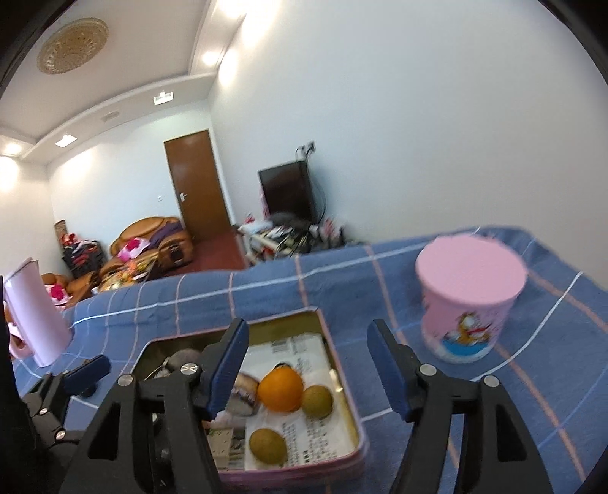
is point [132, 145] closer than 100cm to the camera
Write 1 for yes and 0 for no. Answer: 0
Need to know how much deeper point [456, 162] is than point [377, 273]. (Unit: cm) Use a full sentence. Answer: The difference in camera distance, point [456, 162] minus point [377, 273], is 45.0cm.
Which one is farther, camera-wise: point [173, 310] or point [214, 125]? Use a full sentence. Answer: Comparing point [173, 310] with point [214, 125], the object at greater depth is point [214, 125].
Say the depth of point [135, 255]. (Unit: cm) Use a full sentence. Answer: The picture puts point [135, 255] at a depth of 267.0cm.
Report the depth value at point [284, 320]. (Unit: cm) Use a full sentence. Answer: The distance from the camera to point [284, 320] comes out to 22.4cm.
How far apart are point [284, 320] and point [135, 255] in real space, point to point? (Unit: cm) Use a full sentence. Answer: The direct distance between point [284, 320] and point [135, 255] works out to 343.0cm.
